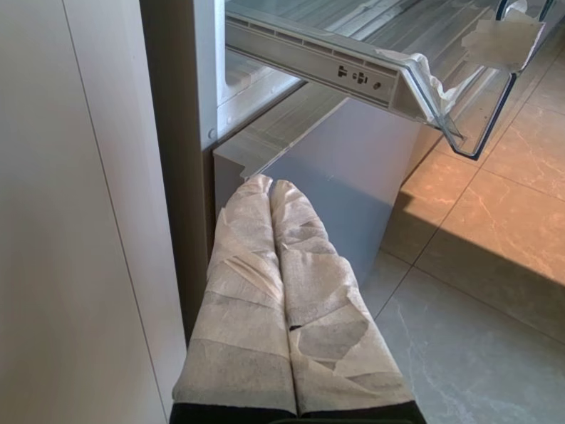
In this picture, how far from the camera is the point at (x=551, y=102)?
approximately 212.8 centimetres

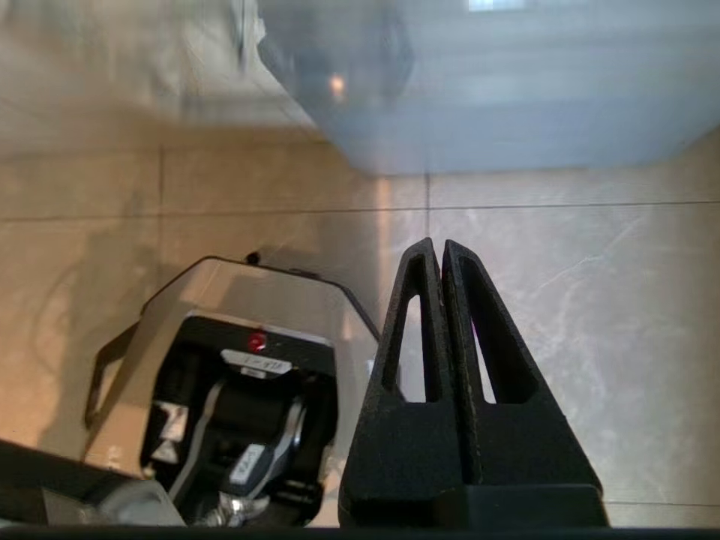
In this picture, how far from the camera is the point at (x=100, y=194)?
approximately 118.2 centimetres

